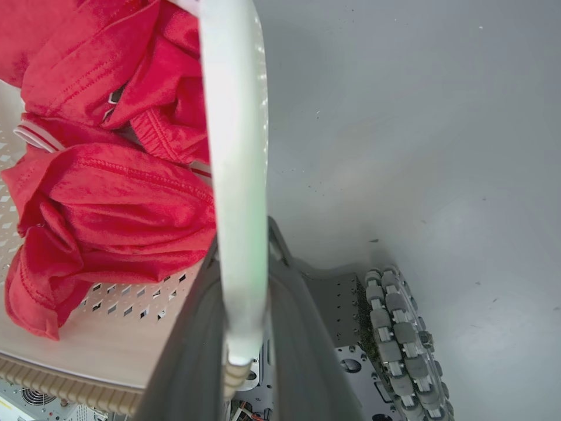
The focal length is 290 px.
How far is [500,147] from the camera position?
1.304 feet

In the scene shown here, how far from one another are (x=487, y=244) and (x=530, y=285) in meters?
0.101

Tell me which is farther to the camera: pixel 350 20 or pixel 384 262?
pixel 384 262

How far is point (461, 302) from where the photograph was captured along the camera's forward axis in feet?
1.695

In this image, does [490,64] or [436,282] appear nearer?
[490,64]

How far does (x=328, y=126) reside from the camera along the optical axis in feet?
1.369

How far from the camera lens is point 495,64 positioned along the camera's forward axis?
35.8cm

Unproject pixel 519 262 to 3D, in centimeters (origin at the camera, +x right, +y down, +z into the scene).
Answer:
(35.2, 7.6, 46.2)

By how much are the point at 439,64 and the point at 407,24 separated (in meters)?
0.061

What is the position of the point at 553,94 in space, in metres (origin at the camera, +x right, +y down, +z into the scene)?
(0.320, -0.137, 0.363)

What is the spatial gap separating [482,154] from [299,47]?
0.910ft

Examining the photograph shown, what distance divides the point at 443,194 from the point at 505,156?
84 mm

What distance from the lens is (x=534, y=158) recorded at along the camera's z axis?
39.7 centimetres

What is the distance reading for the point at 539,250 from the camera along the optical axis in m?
0.450

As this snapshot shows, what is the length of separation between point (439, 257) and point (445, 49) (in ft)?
0.971

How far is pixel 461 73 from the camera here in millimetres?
367

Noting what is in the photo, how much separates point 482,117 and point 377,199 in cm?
16.1

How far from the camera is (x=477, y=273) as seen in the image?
0.483 meters

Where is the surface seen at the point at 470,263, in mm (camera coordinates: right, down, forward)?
(289, 81, 477)

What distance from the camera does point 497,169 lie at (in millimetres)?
410
